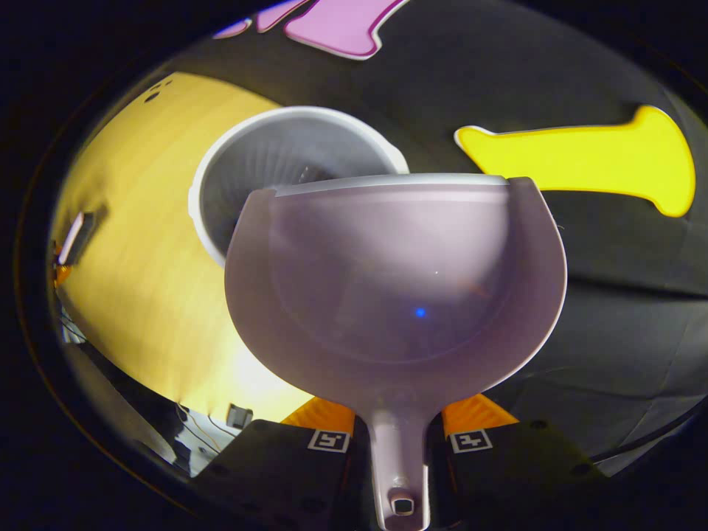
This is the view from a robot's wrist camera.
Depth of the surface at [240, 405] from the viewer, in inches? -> 13.6
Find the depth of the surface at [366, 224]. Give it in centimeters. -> 15.5
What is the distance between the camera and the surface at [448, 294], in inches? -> 5.6
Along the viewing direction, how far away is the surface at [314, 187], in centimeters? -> 15.9
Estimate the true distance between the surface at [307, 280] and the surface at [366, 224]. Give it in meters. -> 0.059
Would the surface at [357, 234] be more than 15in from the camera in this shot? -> No.
